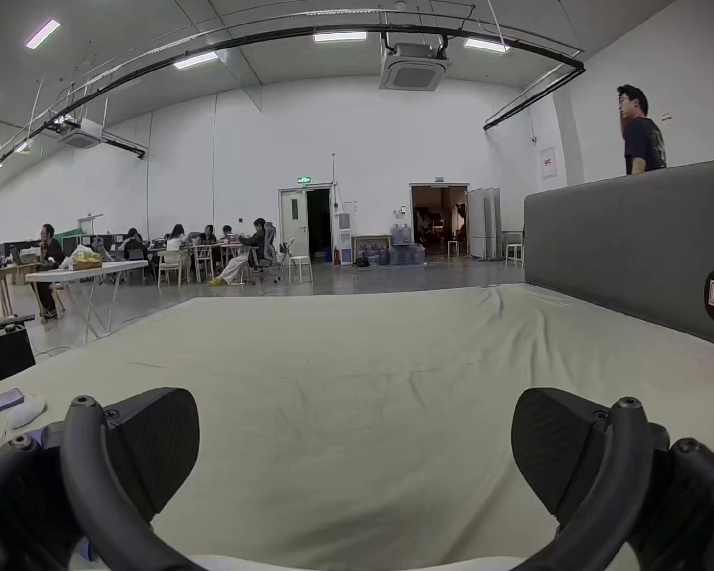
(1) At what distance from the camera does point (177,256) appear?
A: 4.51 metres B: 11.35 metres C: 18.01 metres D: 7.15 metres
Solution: A: 4.51 metres
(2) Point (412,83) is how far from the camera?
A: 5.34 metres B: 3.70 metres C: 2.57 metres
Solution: B: 3.70 metres
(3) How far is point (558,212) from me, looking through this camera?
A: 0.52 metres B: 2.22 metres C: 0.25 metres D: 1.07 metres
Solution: D: 1.07 metres
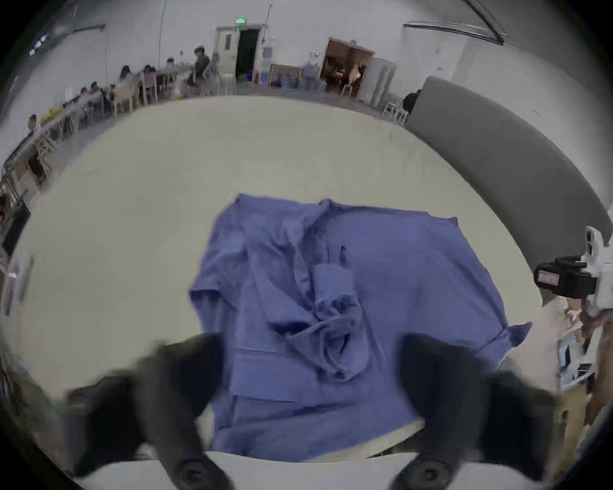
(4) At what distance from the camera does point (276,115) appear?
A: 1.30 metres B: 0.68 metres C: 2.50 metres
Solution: B: 0.68 metres
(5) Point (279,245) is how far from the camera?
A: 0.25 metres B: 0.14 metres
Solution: A: 0.25 metres
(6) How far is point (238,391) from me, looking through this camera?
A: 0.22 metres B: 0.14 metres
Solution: B: 0.14 metres
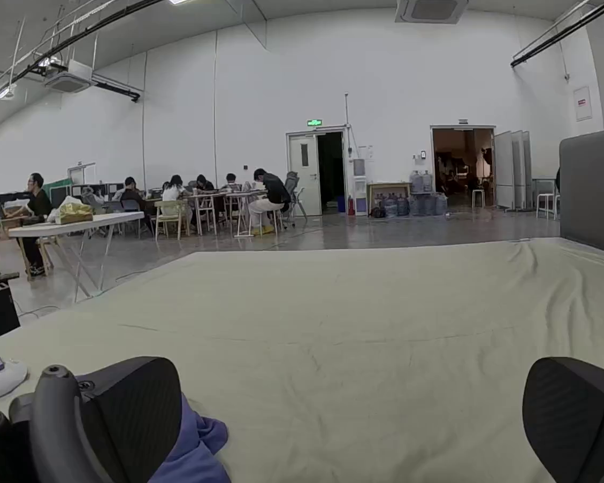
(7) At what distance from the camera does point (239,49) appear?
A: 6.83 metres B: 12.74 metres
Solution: A: 6.83 metres
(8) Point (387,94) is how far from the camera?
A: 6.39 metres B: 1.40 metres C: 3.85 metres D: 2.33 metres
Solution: A: 6.39 metres
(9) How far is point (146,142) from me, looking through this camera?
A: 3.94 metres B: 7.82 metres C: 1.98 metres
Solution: B: 7.82 metres
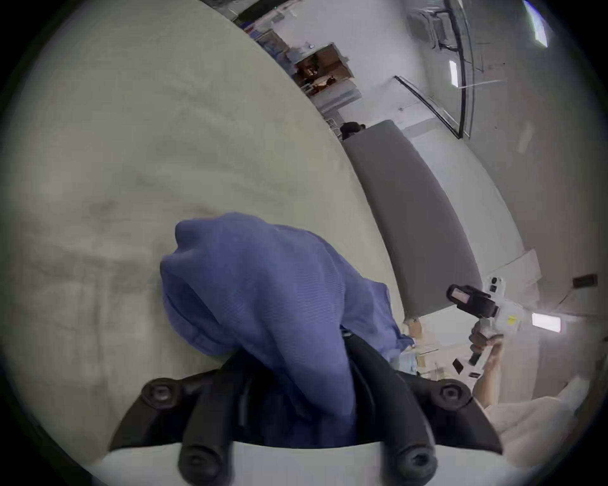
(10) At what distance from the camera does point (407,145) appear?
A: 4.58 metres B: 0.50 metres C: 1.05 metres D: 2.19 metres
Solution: C: 1.05 metres
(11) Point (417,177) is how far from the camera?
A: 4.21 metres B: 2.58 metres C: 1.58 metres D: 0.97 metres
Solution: D: 0.97 metres
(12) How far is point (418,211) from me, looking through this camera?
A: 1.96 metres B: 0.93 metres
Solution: B: 0.93 metres
